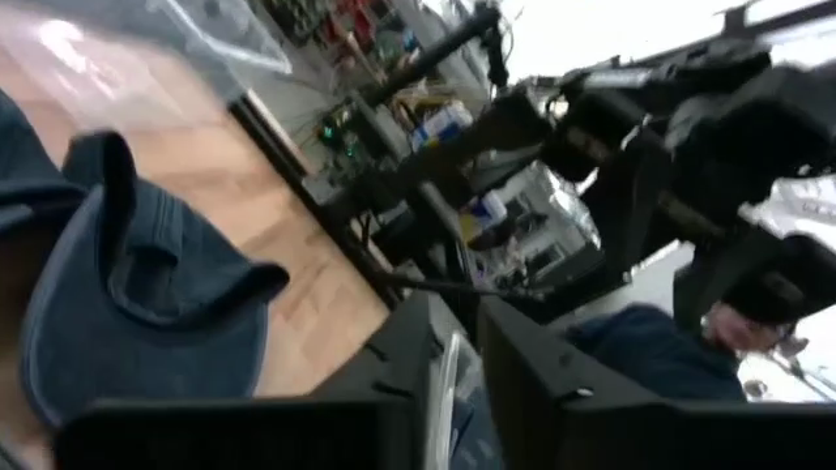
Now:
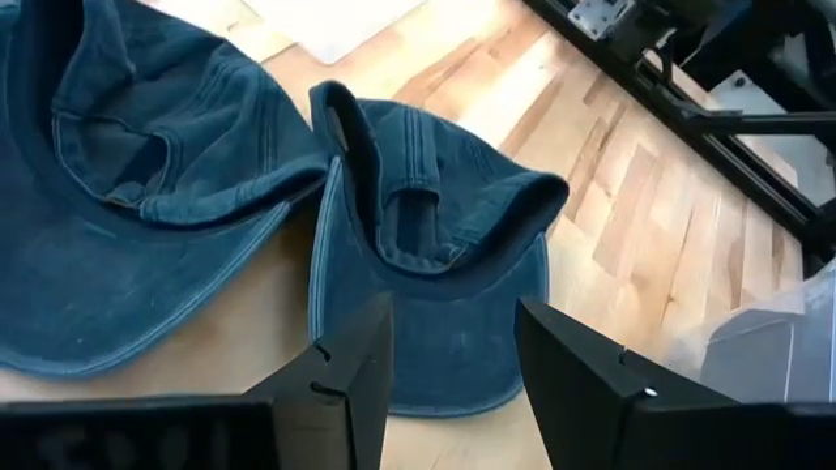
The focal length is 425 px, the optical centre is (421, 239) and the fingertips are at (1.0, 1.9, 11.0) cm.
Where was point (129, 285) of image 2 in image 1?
out of view
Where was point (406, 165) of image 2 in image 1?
[154, 226]
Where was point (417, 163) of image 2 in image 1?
[164, 229]
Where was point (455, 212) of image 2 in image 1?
[187, 281]
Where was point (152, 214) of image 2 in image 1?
out of view
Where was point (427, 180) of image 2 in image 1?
[171, 245]
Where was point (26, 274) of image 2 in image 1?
out of view
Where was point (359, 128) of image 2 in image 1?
[128, 176]
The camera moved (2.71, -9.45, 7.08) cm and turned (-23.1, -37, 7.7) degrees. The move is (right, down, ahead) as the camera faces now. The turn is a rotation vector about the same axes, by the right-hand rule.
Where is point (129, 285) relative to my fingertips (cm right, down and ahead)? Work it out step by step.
Same point in image 1: out of view, so can't triangulate
Depth ≈ 20.8 cm
Right of the camera ≈ -14.5 cm
Down from the camera ≈ 2.3 cm
Offset = (right, down, depth) − fingertips = (-14.5, 2.3, 20.8) − (1.0, 1.9, 11.0) = (-15.5, 0.4, 9.8) cm
Would the fingertips close on that exact spot? no
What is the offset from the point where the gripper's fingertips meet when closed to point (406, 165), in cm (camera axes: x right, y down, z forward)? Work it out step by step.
Same point in image 1: (154, 226)
Lens distortion: small
Without the rotation = (154, 226) rotated by (23.1, 37, -7.7) degrees = (441, 71)
Disparity in y = 71 − 165 = -94 px
Pixels from centre = 71 − 239 = -168 px
Depth = (focal length × move down − pixels from centre × move ahead) ÷ disparity = (425 × (-9.45) − (-168) × 7.08) ÷ (-94) = (-4016.25 − (-1189.44)) ÷ (-94) = -2826.81 ÷ (-94) = 30.1 cm
Right of the camera = (x − centre x) × depth ÷ focal length = (406 − 421) × 30.1 ÷ 425 = -1.1 cm
Down from the camera = (y − centre y) × depth ÷ focal length = (165 − 239) × 30.1 ÷ 425 = -5.2 cm
Offset = (right, down, depth) − fingertips = (-1.1, -5.2, 30.1) − (1.0, 1.9, 11.0) = (-2.1, -7.1, 19.1) cm
Would the fingertips close on that exact spot? no
